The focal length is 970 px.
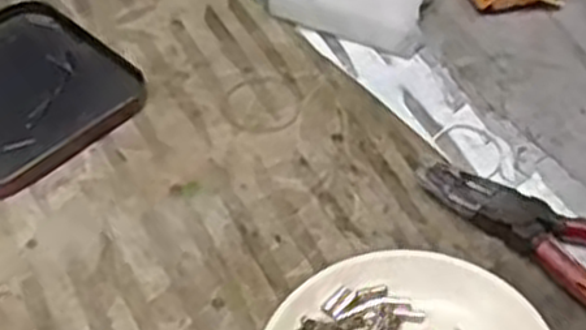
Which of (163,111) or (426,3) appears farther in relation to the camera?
(426,3)

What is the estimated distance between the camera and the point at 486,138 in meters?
0.481

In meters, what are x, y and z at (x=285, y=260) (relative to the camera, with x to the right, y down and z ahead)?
(-0.003, 0.042, 0.435)

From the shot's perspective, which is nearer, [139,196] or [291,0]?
[139,196]

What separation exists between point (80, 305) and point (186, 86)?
0.442 ft

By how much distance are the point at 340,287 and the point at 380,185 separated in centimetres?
7.1

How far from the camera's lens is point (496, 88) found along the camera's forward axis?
1.663 feet

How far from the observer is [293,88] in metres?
0.505

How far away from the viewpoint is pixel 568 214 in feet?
1.460

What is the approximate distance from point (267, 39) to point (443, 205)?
0.143 meters

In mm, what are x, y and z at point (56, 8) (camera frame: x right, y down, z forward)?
(-128, -85, 538)

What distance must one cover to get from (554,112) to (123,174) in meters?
0.219

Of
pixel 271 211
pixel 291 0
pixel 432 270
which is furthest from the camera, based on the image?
pixel 291 0

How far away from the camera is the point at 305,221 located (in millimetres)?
449

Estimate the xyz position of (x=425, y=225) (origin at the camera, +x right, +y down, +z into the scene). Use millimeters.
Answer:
(61, 28, 446)

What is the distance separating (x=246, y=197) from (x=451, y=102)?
121 mm

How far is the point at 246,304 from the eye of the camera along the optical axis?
1.377 ft

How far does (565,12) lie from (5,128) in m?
0.309

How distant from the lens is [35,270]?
0.431 meters

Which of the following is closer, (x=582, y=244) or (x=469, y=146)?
(x=582, y=244)

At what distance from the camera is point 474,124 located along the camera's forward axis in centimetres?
48.6

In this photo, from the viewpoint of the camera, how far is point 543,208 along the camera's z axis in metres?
0.442

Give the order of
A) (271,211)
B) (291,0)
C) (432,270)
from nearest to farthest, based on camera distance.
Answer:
(432,270) < (271,211) < (291,0)
